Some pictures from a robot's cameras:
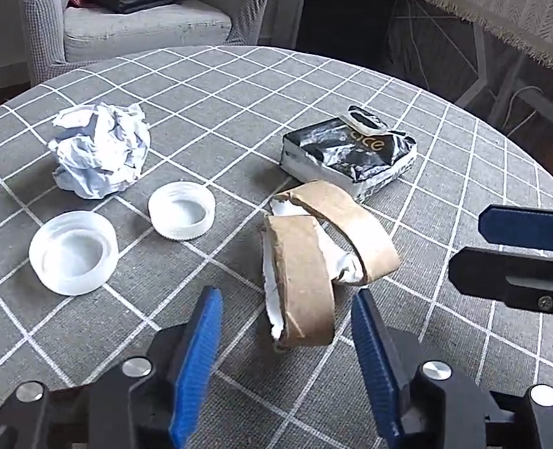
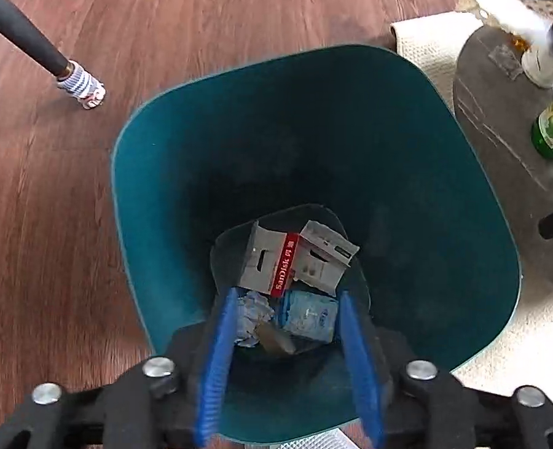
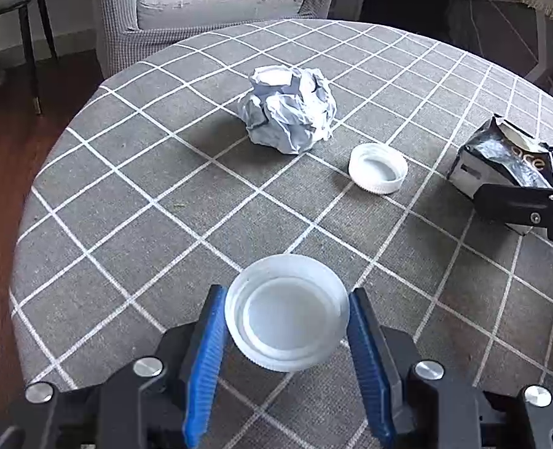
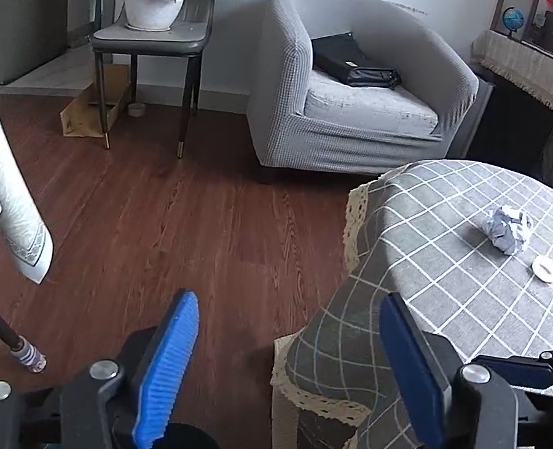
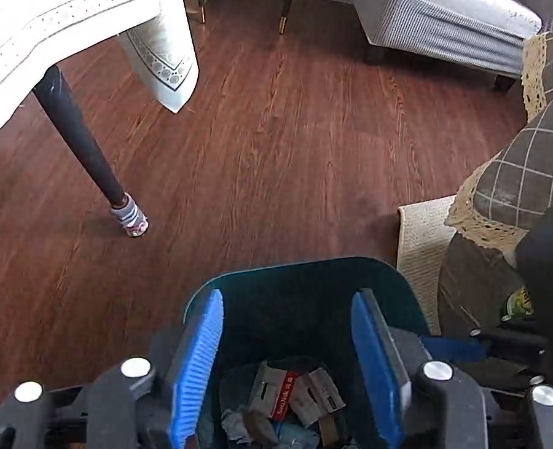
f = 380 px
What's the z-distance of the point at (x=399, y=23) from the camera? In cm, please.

96.2 centimeters

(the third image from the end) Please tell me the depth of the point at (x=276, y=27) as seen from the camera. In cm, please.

31.9 centimeters

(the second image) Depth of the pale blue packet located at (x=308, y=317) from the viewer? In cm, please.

44.2 centimeters

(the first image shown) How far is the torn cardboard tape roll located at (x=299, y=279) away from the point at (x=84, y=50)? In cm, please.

93.9 centimeters

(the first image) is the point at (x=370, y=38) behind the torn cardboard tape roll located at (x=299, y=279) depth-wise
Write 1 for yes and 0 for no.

1

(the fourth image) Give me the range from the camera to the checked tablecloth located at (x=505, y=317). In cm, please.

26.4 centimeters

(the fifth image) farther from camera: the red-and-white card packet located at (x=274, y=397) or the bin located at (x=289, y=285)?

The red-and-white card packet

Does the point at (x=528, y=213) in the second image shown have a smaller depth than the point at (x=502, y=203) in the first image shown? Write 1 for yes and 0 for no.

0

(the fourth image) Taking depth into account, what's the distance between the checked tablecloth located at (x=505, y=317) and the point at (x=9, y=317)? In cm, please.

93.4 centimeters

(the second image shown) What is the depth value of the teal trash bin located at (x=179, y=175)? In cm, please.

30.4 centimeters

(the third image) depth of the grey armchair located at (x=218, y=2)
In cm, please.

85.5 centimeters

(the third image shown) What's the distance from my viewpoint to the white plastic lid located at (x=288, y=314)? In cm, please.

12.7 centimeters

